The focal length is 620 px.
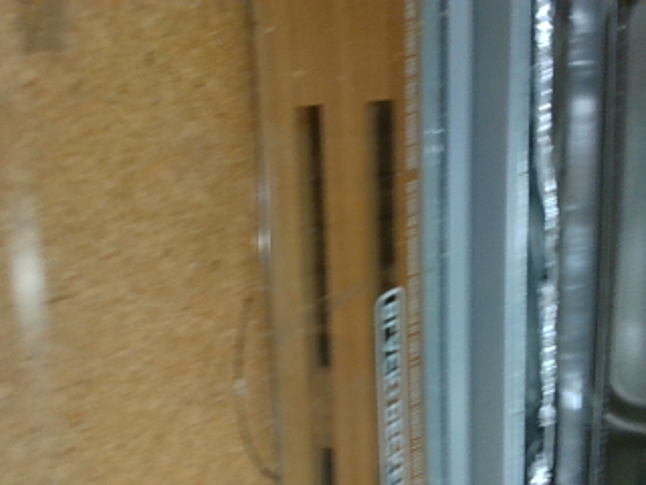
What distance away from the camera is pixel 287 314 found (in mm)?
213

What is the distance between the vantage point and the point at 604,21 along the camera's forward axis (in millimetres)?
265

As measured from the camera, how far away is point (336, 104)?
0.186 meters

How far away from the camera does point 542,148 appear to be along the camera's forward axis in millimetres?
178

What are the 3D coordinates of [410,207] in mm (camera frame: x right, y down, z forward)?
(20, -9, 160)

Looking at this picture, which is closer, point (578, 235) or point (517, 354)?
point (517, 354)

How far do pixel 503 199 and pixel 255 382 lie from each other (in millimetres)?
103

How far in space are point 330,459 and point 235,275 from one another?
7.1 centimetres

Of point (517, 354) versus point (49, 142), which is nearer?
point (49, 142)

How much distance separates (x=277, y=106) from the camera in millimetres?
198

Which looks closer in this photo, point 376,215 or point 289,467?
point 376,215

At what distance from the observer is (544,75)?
172 mm

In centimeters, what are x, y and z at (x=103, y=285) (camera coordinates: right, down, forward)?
(-5.7, 1.2, 15.5)

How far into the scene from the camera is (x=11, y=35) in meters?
0.129

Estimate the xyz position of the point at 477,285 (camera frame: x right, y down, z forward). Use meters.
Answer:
(0.043, 0.014, 0.185)

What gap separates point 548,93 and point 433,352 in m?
0.080

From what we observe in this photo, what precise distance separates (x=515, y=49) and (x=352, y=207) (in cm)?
6.3

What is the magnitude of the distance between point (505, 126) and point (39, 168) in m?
0.119

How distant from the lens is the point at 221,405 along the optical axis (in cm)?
19.8

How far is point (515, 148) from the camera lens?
6.87 inches

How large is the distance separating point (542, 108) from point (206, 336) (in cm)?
11.9

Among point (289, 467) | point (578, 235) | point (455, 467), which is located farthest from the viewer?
point (578, 235)

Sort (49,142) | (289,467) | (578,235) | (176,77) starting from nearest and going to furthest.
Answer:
(49,142), (176,77), (289,467), (578,235)
